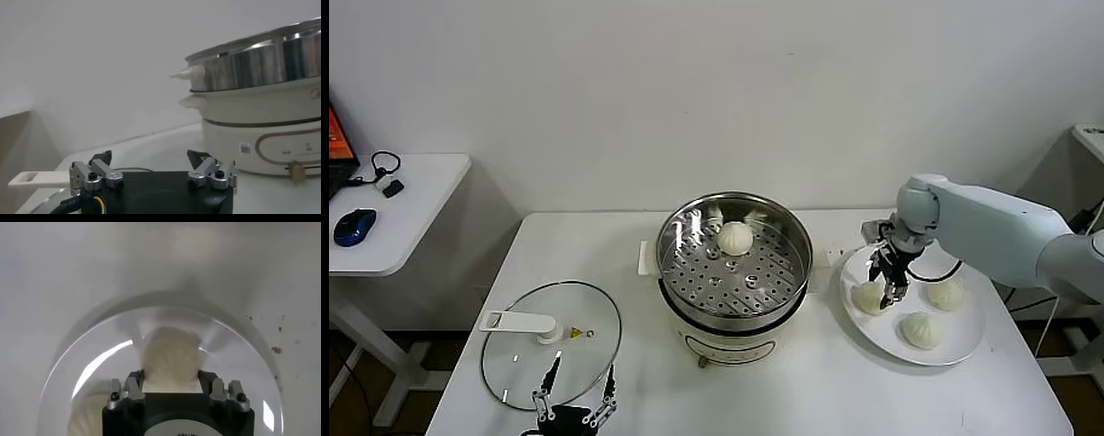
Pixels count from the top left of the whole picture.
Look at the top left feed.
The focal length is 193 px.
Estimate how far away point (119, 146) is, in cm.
68.9
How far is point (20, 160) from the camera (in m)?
0.752
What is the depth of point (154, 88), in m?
0.702
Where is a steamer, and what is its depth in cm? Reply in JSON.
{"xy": [266, 64], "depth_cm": 26.8}
